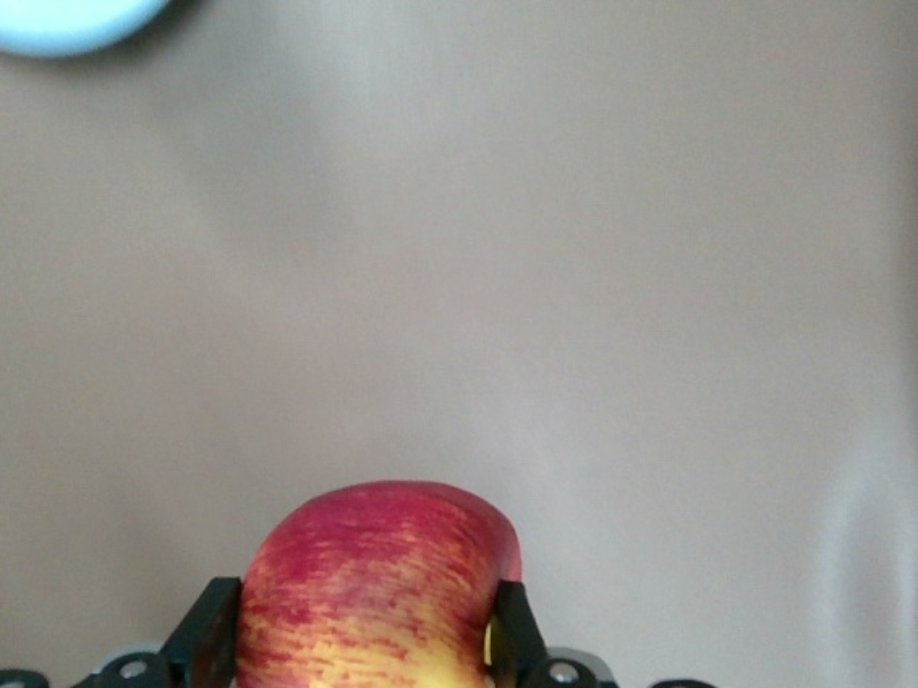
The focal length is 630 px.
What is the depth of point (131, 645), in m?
0.457
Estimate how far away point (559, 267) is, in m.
0.397
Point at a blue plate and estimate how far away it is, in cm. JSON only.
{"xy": [34, 28], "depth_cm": 33.8}
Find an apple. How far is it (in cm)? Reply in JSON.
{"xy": [369, 591], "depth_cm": 12.5}
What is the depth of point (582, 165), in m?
0.381
